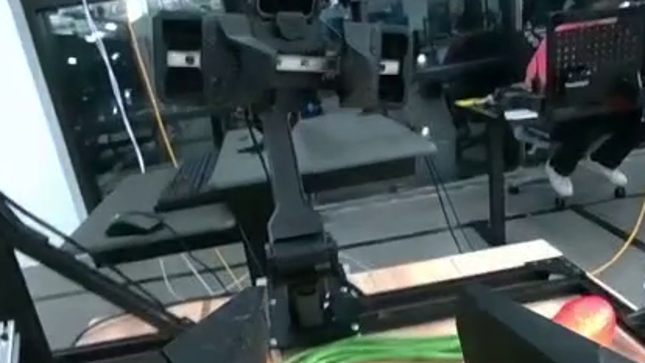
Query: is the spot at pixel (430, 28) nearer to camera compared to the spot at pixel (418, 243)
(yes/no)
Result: no
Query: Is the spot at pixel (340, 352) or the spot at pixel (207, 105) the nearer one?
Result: the spot at pixel (207, 105)
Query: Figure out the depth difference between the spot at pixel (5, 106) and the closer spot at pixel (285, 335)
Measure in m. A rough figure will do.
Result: 2.5 m
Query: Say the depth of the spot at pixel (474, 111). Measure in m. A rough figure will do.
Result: 2.7 m
